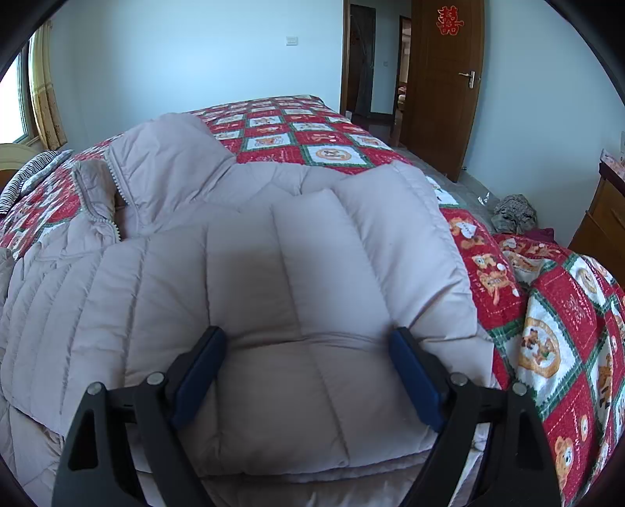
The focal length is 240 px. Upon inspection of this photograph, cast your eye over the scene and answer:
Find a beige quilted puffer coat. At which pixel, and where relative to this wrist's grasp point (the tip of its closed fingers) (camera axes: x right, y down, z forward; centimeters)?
[273, 254], offset (-2.1, -4.3, 1.5)

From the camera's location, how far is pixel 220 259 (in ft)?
0.472

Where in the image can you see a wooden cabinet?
(602, 218)

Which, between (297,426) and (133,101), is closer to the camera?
(297,426)

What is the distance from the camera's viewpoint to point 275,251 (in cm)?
14.6

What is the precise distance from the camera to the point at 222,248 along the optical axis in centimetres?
15.1

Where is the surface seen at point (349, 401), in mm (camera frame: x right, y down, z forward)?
(19, 60, 91)

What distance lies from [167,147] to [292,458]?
251mm

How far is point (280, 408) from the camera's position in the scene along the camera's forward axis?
0.089m

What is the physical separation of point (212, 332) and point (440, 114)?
2308mm

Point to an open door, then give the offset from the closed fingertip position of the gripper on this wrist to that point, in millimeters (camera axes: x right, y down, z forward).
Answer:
(442, 85), offset (1150, -1564, 1210)

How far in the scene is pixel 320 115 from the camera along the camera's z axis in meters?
0.562

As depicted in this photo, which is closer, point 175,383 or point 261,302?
point 175,383

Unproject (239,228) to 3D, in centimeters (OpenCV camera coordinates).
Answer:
(-4.7, -2.6, 16.3)

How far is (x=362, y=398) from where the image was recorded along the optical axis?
0.302ft

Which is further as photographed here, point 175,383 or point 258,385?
point 258,385

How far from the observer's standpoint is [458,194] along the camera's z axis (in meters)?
1.469

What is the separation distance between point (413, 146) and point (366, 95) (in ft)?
5.012

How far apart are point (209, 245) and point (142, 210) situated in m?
0.096

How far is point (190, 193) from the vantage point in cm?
19.7
